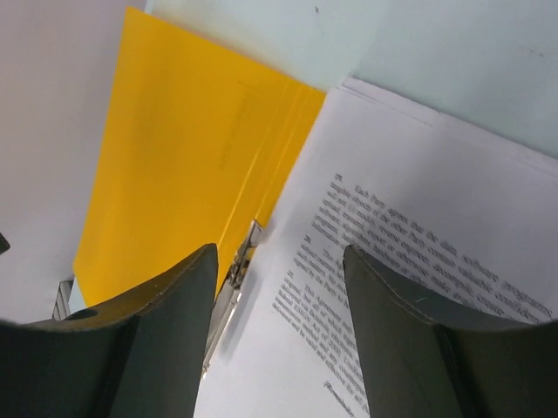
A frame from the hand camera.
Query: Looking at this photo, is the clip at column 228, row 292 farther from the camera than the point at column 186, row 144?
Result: no
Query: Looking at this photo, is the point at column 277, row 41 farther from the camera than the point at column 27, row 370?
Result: yes
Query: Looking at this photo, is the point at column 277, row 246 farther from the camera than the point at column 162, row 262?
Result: no
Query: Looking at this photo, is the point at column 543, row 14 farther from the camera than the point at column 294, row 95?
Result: no
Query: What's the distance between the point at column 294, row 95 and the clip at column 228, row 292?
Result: 4.8 in
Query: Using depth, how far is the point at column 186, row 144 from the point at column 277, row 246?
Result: 4.7 in
